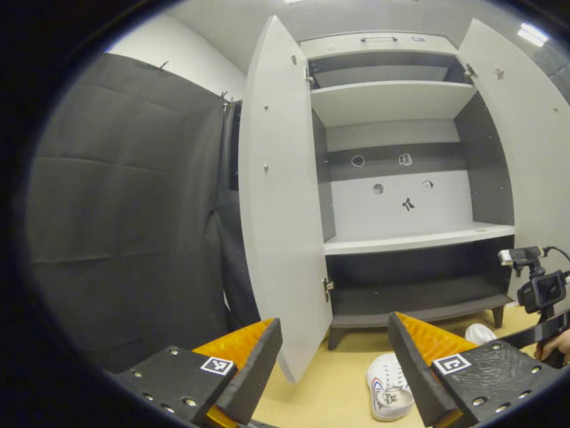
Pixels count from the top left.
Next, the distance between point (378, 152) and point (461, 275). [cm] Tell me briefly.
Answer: Roughly 55.9 cm.
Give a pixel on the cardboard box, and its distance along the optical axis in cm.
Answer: The camera can't see the cardboard box from here.
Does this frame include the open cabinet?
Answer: yes
